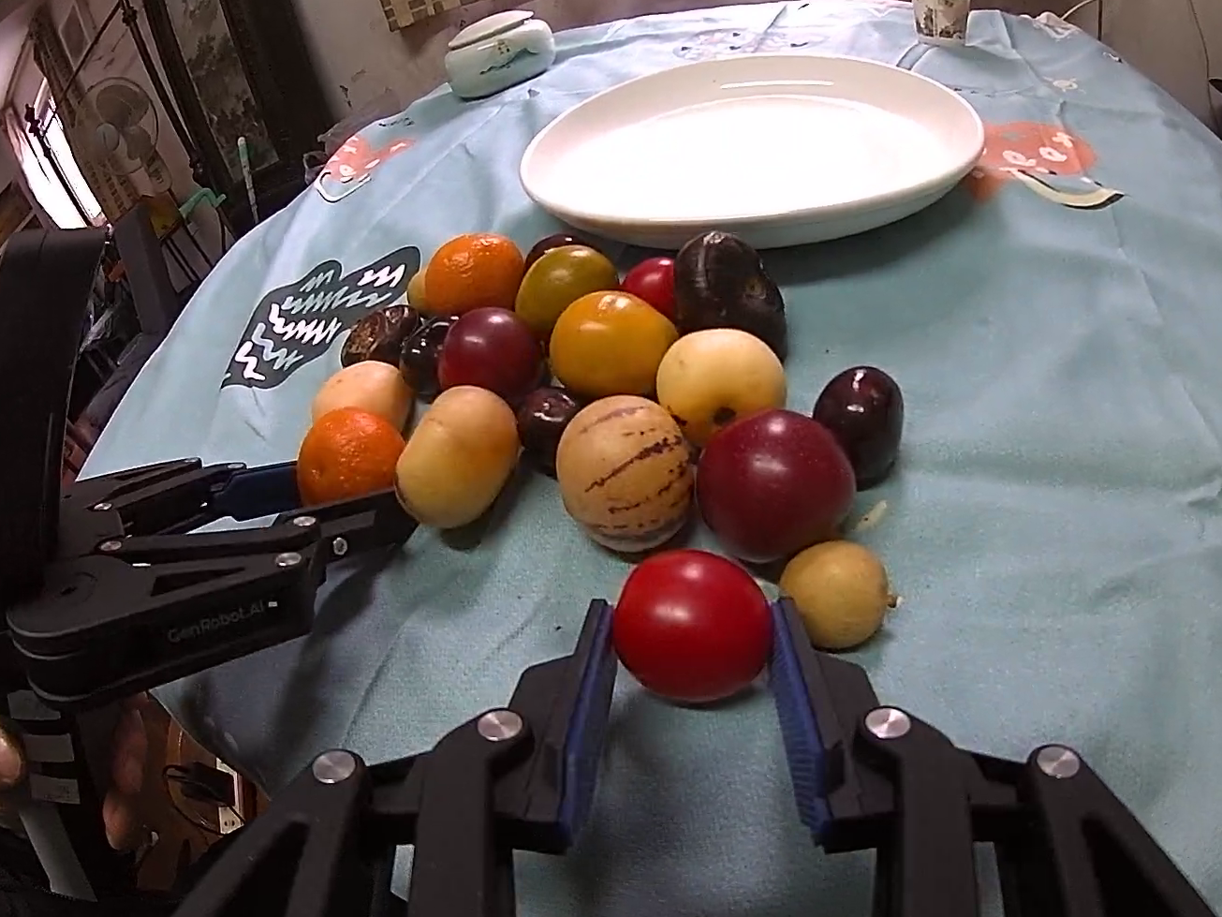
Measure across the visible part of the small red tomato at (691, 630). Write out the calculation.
Real size ≈ 3.0 cm
Endpoints: (669, 698), (717, 556)
Apparent size = √((717 − 669)² + (698 − 556)²) = 150 px
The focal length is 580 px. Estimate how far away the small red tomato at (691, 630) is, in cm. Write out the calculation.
Depth = focal length × real size ÷ apparent size = 580 × 3.0 ÷ 150 = 11.6 cm
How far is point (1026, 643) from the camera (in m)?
0.123
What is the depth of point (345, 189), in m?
0.433
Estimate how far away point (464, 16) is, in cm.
101.9
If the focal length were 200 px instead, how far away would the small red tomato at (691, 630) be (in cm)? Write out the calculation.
Depth = focal length × real size ÷ apparent size = 200 × 3.0 ÷ 150 = 4.0 cm
